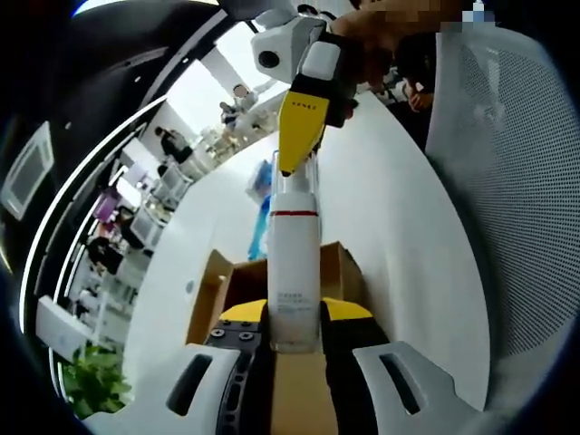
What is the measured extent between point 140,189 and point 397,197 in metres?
4.07

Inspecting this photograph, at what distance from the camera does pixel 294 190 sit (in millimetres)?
108

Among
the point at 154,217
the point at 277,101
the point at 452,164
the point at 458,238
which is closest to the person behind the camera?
the point at 458,238

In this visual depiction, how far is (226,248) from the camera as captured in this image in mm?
449

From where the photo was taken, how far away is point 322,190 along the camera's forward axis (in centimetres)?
38.7

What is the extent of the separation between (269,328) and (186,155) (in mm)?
3611

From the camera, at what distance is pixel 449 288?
0.524 ft

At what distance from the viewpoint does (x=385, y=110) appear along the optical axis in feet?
1.49

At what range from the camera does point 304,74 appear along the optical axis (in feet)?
0.32

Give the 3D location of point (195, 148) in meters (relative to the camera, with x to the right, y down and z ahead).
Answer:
(-2.121, -1.434, 3.439)

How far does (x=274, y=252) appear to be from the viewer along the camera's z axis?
0.333 ft

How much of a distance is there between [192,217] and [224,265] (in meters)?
0.57

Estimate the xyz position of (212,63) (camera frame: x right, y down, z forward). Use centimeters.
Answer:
(-215.8, -392.1, 339.5)

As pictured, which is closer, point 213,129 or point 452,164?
point 452,164

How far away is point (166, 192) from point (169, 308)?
2.87 m

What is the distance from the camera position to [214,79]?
12.189 feet

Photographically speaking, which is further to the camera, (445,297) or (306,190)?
(445,297)

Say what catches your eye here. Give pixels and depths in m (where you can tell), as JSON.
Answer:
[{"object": "grey mesh chair", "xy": [512, 227]}, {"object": "open cardboard shoe box", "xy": [224, 283]}, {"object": "white tube", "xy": [294, 263], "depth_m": 0.100}]
